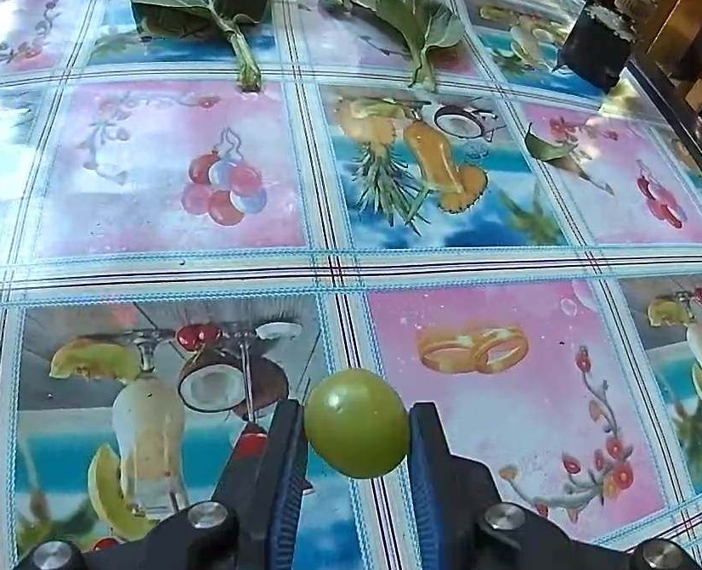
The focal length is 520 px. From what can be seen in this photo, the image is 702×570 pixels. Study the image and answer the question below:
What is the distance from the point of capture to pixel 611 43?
0.362m

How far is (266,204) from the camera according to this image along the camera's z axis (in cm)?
24.1

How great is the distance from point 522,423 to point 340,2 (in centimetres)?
32.0

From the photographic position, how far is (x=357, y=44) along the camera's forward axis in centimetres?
33.9

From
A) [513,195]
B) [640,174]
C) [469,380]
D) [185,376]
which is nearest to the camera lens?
[185,376]

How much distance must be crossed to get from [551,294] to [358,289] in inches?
3.95

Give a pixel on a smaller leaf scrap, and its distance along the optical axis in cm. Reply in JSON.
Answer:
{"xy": [557, 153], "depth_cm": 31.7}

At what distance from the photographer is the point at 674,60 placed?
113.5 centimetres

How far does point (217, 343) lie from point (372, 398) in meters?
0.102

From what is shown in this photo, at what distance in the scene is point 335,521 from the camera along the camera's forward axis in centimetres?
17.2

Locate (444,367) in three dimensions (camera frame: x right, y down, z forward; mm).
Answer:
(39, 34, 215)

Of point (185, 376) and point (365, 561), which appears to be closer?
point (365, 561)

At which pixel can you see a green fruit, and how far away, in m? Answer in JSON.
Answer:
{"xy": [356, 423], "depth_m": 0.111}

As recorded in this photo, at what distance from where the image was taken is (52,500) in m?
0.151

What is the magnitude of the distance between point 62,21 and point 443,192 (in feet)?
0.942

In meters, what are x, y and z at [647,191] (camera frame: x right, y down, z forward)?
(0.208, -0.065, 0.322)

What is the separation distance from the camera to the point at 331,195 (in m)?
0.252

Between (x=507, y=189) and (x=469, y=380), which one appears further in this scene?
(x=507, y=189)

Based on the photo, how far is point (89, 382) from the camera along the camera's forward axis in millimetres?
178
